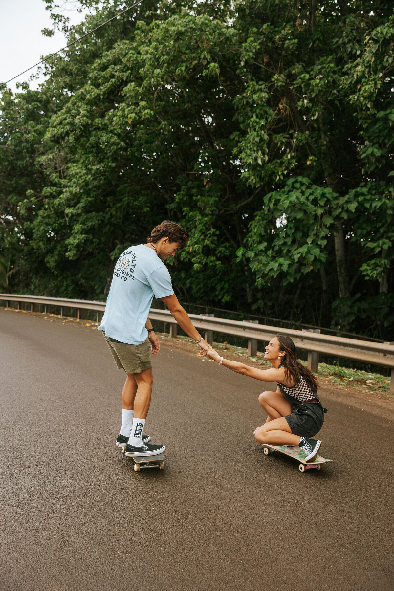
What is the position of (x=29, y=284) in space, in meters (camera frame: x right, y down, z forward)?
(-10.27, -0.67, 29.06)

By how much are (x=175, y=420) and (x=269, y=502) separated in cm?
205

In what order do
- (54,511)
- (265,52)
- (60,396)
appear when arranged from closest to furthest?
(54,511) < (60,396) < (265,52)

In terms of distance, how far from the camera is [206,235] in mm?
14664

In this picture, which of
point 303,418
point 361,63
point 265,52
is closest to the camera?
point 303,418

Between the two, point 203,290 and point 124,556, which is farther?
point 203,290

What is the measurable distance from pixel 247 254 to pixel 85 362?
516 cm

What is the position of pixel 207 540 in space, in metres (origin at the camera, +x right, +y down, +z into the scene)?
(0.07, 1.55, 3.00)

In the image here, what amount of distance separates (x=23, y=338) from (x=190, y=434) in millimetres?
7153

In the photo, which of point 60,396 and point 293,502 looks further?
point 60,396

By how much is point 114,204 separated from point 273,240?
8548 millimetres

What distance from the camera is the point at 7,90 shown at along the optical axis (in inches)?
903

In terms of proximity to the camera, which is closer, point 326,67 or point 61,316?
point 326,67

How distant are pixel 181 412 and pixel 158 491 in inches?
80.6

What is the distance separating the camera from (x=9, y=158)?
2311 centimetres

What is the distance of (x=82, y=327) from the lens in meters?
13.8

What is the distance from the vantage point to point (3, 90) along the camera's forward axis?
22922mm

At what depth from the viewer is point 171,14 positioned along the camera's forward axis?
15.1 meters

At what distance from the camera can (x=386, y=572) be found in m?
2.74

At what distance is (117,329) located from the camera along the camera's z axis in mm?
4141

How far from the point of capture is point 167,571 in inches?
105

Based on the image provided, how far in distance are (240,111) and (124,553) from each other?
11382 mm

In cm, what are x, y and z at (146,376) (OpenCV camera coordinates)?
(-46, 73, 431)
